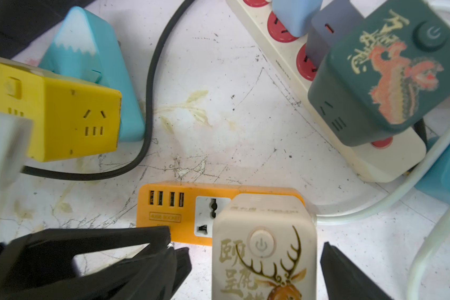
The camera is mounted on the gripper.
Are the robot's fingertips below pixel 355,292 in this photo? no
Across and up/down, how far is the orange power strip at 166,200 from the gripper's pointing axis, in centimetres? left: 7.8 centimetres / down: 2.5 centimetres
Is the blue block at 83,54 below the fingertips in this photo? no
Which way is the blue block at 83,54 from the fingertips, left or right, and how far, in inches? left: 6.8 inches
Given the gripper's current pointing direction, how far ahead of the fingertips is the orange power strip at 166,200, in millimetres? 72 millimetres
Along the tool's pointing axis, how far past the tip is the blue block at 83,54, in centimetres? 14.6 centimetres
